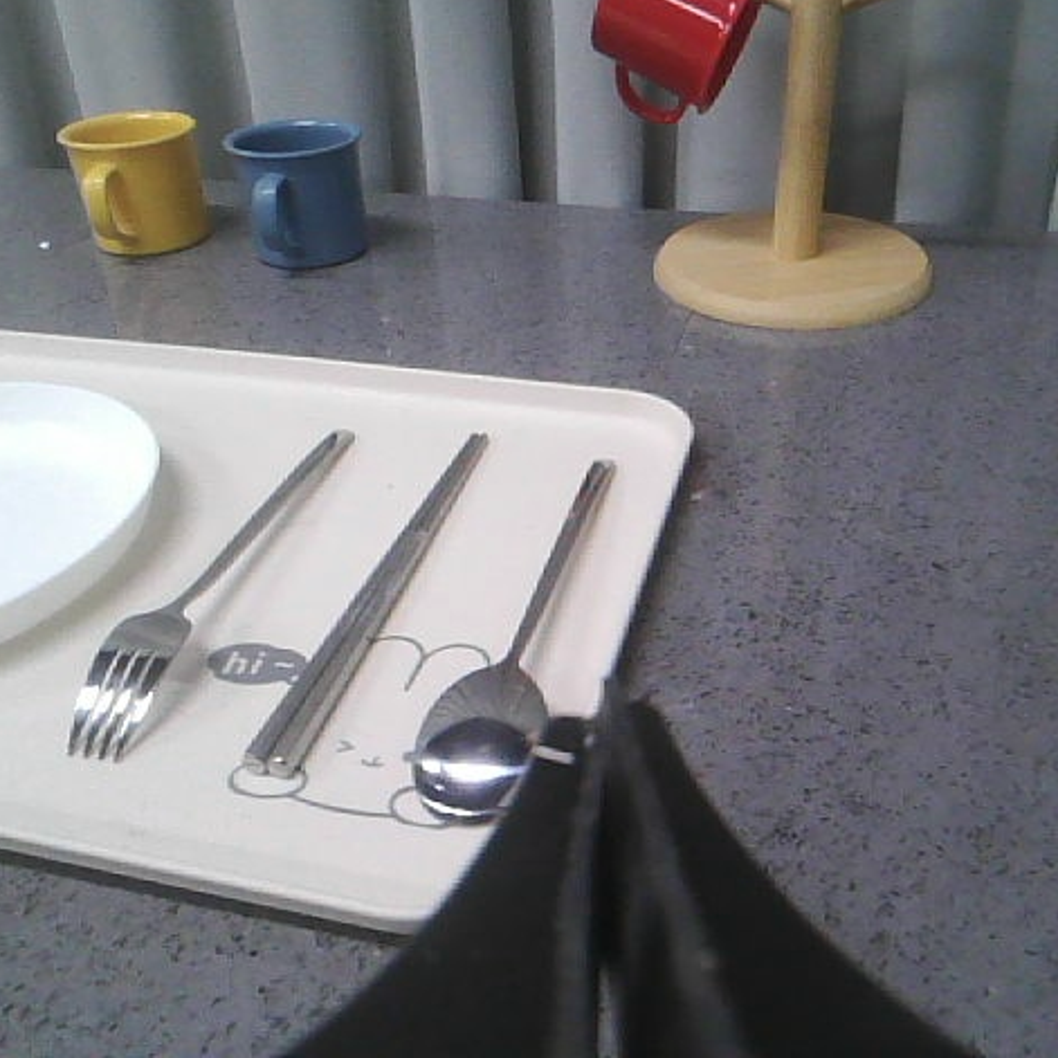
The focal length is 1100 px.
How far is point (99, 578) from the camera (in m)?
0.377
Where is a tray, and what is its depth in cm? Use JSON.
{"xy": [335, 843], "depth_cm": 28.9}
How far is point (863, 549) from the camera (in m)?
0.395
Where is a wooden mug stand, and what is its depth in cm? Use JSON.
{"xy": [796, 266], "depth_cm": 59.3}
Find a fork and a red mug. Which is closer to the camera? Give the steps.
Fork: at (115, 697), depth ≈ 32.5 cm
Red mug: at (675, 34), depth ≈ 52.9 cm
Depths: 32.5 < 52.9
Closer to the camera: fork
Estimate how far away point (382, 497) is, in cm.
42.6
